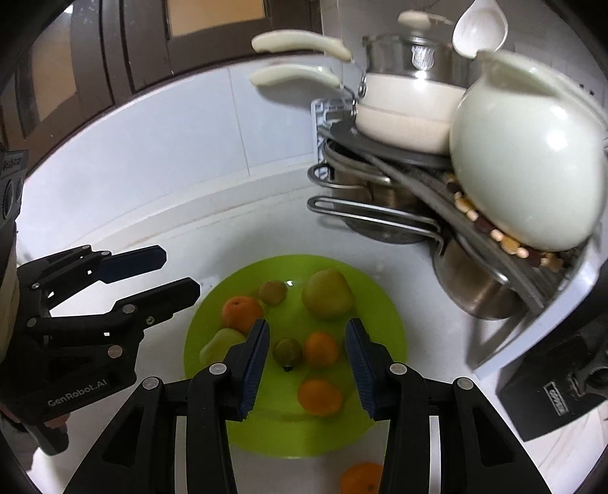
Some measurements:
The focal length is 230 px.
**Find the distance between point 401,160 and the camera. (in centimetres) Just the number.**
21.0

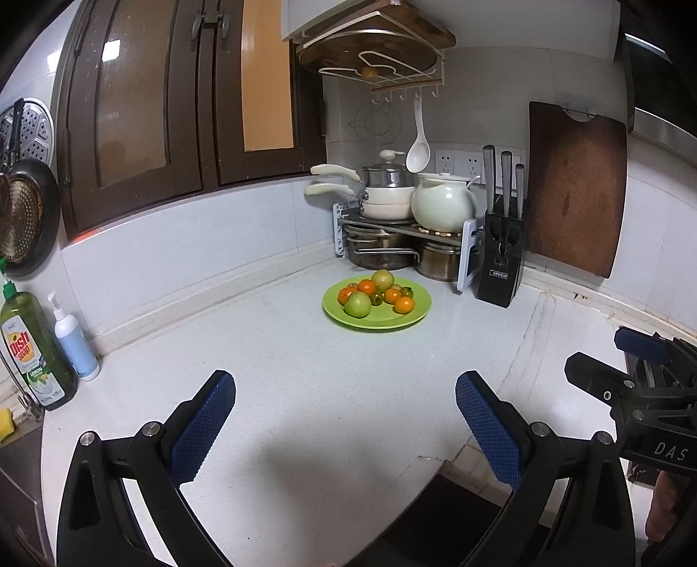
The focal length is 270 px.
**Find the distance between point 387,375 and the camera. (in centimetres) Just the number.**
37.3

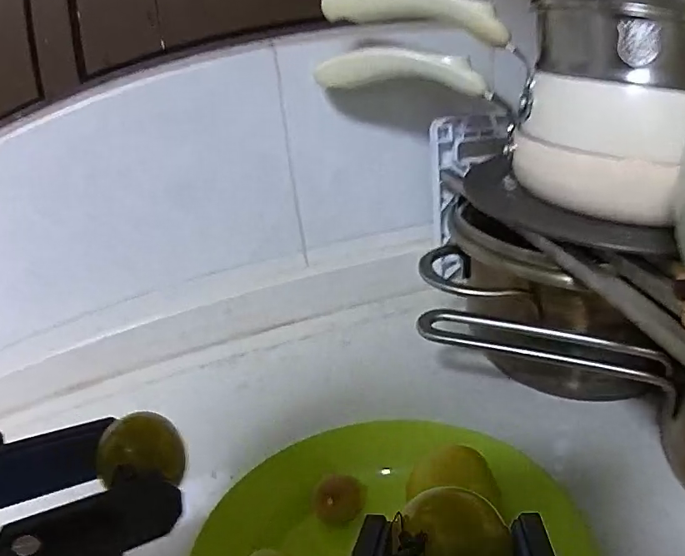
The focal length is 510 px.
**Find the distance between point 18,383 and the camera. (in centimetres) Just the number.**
43.2

